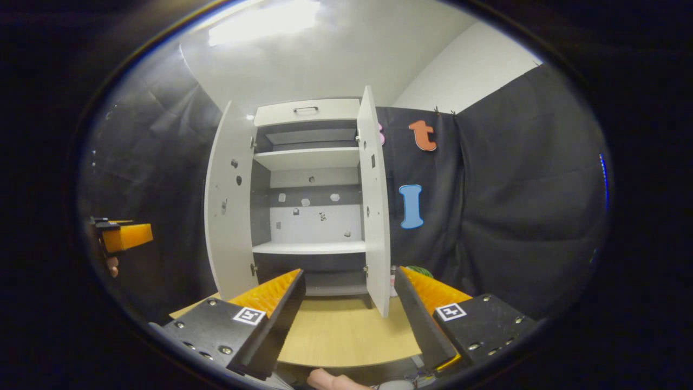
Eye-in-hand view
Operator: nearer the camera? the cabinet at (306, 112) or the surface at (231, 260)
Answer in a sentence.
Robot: Between the cabinet at (306, 112) and the surface at (231, 260), the one closer to the camera is the surface at (231, 260).
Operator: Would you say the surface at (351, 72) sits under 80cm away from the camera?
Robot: no
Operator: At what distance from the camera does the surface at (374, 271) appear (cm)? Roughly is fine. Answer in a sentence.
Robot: The range from the camera to the surface at (374, 271) is 52cm.
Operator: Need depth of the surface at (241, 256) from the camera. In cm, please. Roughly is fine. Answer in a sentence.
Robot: The image puts the surface at (241, 256) at a depth of 53cm.
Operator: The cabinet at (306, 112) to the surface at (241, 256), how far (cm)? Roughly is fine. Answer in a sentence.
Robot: As the crow flies, the cabinet at (306, 112) to the surface at (241, 256) is 75cm.
